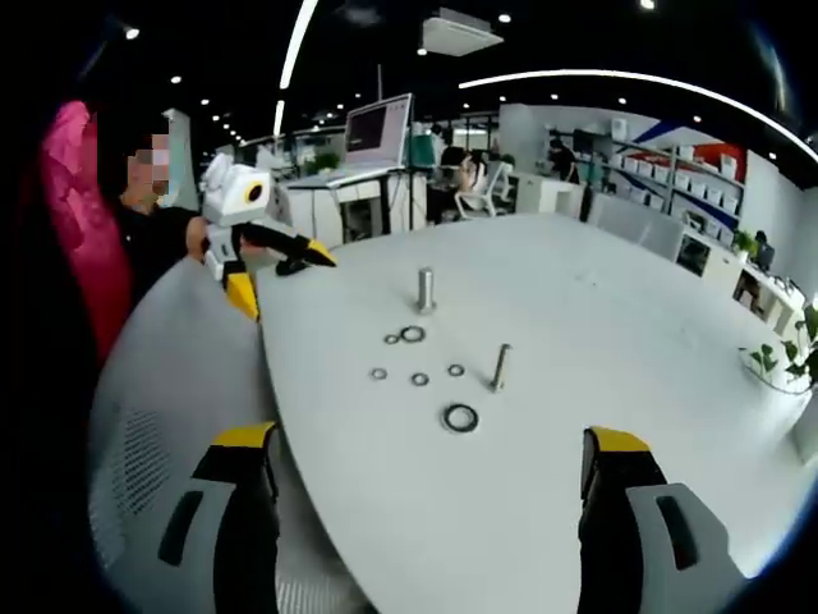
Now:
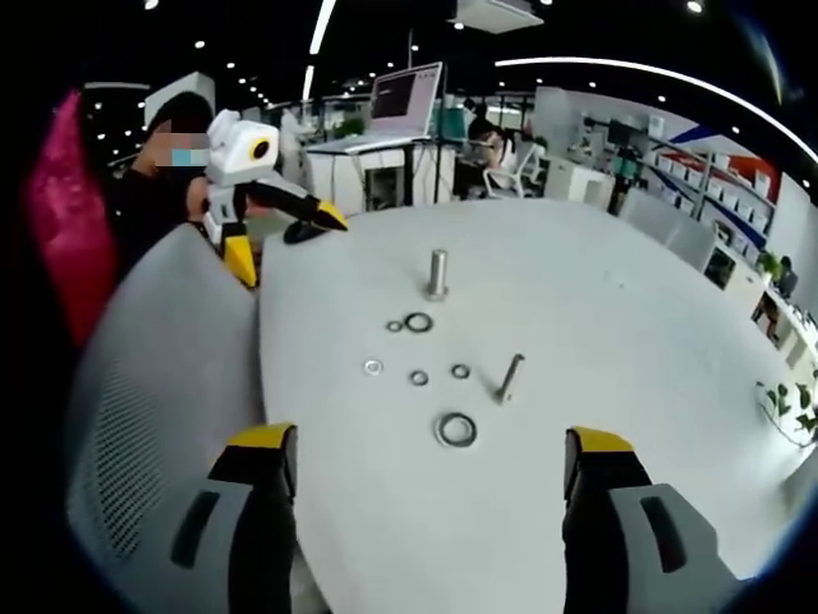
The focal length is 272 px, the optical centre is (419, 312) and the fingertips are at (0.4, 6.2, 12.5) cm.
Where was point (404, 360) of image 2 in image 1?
[404, 365]
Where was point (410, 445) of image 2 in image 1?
[418, 436]
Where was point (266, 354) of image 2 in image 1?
[275, 372]
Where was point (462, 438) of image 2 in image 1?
[465, 424]
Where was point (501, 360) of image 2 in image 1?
[491, 356]
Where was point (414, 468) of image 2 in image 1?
[426, 455]
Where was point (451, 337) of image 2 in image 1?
[444, 342]
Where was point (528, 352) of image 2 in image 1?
[514, 342]
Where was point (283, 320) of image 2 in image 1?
[286, 343]
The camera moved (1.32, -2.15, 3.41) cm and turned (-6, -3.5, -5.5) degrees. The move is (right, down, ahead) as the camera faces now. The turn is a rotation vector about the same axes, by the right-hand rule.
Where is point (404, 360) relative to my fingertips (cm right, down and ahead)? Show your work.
In image 1: (404, 365)
Lens distortion: small
Without the rotation = (404, 365) rotated by (6, 3.5, 5.5) degrees = (417, 335)
Parallax in y = 335 - 360 = -25 px
Pixels from centre = 335 - 312 = 23 px
Depth = (focal length * move down - pixels from centre * move ahead) / parallax = (272 * (-2.15) - 23 * 3.41) / (-25) = (-584.8 - 78.43) / (-25) = -663.23 / (-25) = 26.5 cm
Right of the camera = (x - centre x) * depth / focal length = (404 - 419) * 26.5 / 272 = -1.5 cm
Down from the camera = (y - centre y) * depth / focal length = (360 - 312) * 26.5 / 272 = 4.7 cm
Offset = (right, down, depth) - fingertips = (-1.5, 4.7, 26.5) - (0.4, 6.2, 12.5) = (-1.9, -1.5, 14.0) cm
Between the fingers? no
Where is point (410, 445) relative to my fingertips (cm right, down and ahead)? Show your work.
In image 1: (418, 436)
Lens distortion: too large to triangulate
Estimated depth: about 20.3 cm
Right of the camera: about -0.7 cm
Down from the camera: about 10.9 cm
Offset = (right, down, depth) - fingertips = (-0.7, 10.9, 20.3) - (0.4, 6.2, 12.5) = (-1.1, 4.7, 7.8) cm
Between the fingers? no
